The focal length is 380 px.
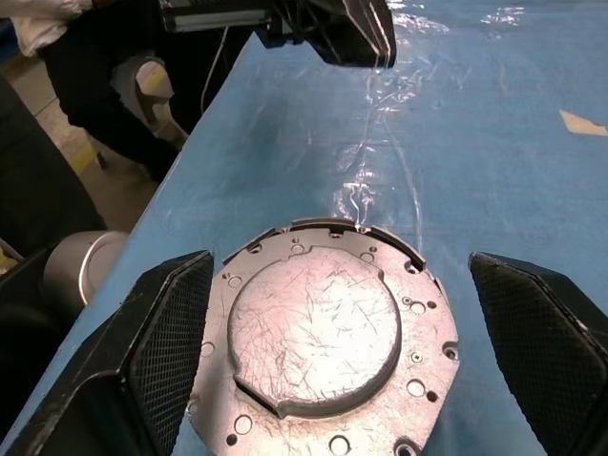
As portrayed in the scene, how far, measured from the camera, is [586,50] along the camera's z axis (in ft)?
1.12

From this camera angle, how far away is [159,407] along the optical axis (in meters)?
0.07

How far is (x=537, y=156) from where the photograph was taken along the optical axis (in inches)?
9.92

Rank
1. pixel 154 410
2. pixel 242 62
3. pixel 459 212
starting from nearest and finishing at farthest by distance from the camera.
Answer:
pixel 154 410
pixel 459 212
pixel 242 62

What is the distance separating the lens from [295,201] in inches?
9.44

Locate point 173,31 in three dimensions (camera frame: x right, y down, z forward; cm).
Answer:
(-5.9, -8.9, 16.9)

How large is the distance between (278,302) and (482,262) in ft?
0.21

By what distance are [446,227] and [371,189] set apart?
0.05 meters

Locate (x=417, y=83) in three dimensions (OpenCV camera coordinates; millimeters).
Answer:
(97, -124, 323)

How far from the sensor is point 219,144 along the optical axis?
0.29 meters

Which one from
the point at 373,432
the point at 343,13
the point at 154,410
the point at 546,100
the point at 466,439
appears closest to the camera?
the point at 154,410

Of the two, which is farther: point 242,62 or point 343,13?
point 242,62

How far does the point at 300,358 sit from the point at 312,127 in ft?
0.70

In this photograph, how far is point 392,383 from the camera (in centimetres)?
11.0

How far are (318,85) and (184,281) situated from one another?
0.29m

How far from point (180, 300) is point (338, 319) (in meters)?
0.06

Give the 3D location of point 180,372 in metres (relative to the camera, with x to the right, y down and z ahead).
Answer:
(-0.025, 0.030, 0.078)

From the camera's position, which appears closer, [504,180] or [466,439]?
[466,439]

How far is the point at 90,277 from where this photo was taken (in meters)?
0.31

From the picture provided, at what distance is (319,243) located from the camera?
156 millimetres

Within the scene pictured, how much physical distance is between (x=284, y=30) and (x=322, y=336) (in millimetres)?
144

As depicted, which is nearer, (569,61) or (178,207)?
(178,207)

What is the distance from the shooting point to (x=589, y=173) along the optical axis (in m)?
0.24
